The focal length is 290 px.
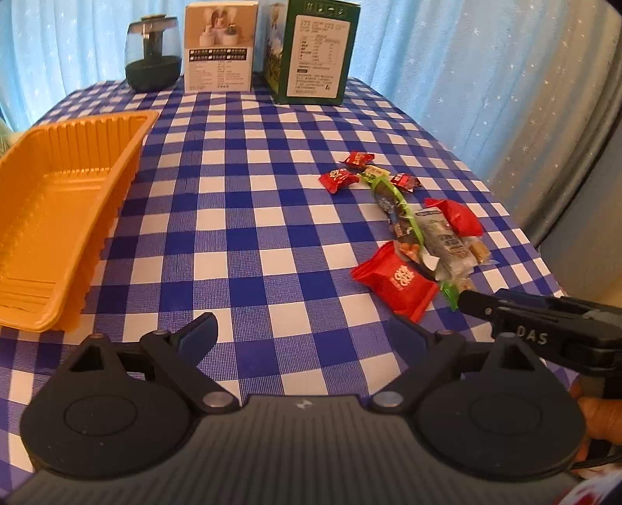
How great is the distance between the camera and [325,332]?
203mm

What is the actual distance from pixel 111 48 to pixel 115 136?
724 millimetres

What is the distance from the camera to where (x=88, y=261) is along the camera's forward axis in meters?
0.177

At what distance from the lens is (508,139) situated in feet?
2.764

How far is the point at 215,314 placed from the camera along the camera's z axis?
0.656ft

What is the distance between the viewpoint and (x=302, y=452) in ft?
0.145

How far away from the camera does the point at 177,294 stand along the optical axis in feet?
0.671

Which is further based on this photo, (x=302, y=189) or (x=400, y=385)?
(x=302, y=189)

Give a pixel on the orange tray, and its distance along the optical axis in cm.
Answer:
[58,218], 23.0 cm

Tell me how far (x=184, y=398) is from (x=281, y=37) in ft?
1.627

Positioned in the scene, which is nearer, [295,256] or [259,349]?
[259,349]

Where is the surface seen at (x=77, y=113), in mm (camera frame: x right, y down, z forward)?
(-444, -260, 397)

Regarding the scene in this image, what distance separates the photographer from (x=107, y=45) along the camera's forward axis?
1.964 feet

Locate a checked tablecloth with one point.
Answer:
(249,218)

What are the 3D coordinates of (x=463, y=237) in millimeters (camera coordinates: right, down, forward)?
(181, -9, 292)

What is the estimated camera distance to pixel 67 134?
0.252m

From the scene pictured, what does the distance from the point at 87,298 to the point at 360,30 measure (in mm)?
803

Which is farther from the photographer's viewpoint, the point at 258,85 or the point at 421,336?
the point at 258,85

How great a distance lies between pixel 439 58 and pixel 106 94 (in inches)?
34.51
